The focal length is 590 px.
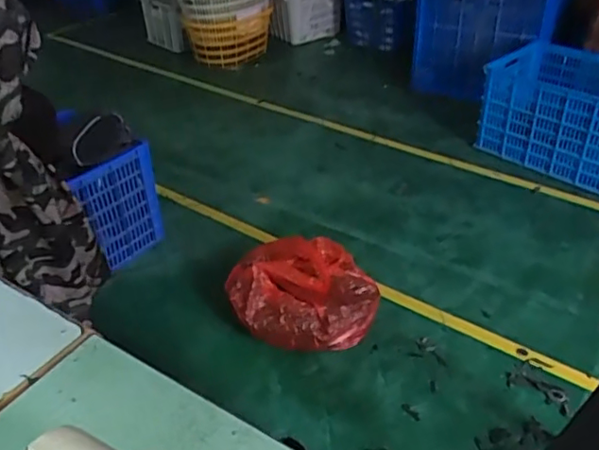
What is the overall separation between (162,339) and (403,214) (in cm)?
93.3

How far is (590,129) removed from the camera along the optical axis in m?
1.93

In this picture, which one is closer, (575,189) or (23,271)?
(23,271)

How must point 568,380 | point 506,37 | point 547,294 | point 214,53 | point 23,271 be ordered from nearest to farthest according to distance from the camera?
1. point 23,271
2. point 568,380
3. point 547,294
4. point 506,37
5. point 214,53

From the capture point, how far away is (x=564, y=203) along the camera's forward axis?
2.01m

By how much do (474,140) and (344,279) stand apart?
37.05 inches

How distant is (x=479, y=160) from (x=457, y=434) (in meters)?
1.19

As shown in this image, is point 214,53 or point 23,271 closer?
point 23,271

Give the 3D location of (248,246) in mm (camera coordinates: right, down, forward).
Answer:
(-176, 73, 2006)

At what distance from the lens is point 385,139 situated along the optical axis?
241.5cm

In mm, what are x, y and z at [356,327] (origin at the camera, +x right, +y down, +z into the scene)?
(158, 283, 1623)

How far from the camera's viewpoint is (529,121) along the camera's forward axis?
2.08 m

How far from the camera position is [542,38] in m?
2.17

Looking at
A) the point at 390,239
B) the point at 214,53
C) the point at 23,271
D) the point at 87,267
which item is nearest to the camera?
the point at 23,271

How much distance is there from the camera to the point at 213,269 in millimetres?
1940

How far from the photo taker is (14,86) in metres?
0.83

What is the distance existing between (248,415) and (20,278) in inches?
28.36

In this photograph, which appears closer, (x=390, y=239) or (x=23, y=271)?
(x=23, y=271)

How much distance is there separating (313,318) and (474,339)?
449 mm

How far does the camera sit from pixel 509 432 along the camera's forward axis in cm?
139.1

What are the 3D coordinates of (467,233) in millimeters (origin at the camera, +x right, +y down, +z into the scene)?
(562, 30, 1968)

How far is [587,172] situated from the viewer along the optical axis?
2001 millimetres

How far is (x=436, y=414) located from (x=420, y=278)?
469 millimetres
